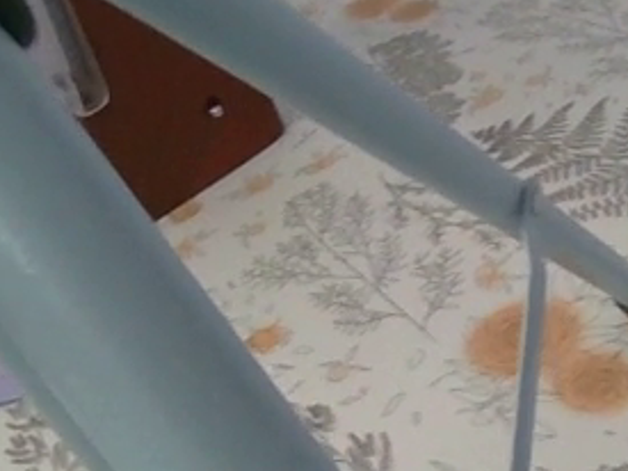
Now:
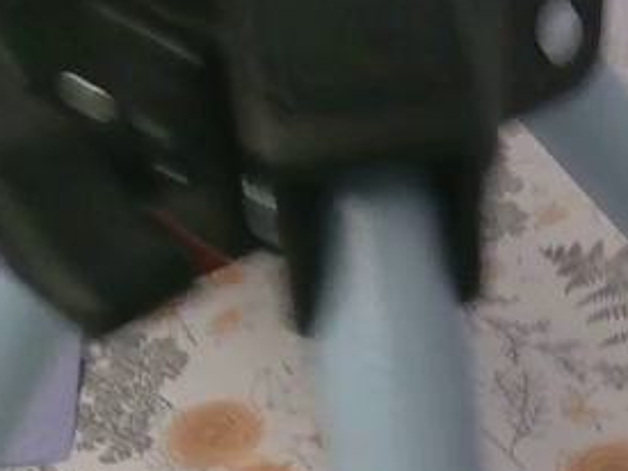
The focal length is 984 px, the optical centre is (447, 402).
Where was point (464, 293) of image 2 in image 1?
moved
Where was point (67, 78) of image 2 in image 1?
moved
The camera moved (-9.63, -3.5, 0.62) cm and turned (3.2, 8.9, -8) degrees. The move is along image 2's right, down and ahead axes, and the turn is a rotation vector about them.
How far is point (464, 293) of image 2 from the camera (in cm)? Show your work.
In image 1: it moved, so can't triangulate
Estimated depth ≈ 8.0 cm
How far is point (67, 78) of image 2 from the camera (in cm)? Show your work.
In image 1: it moved, so can't triangulate
Estimated depth ≈ 9.5 cm
